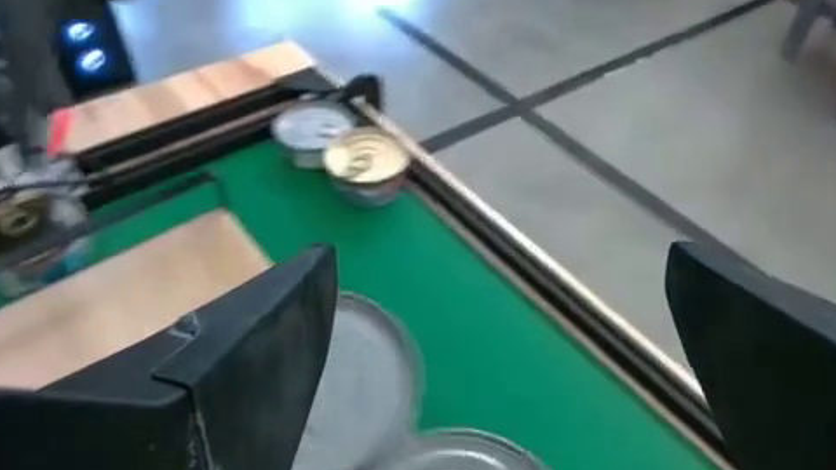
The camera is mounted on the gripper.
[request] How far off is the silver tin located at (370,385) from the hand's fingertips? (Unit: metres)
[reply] 0.154
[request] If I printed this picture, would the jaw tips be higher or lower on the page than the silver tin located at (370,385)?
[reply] higher
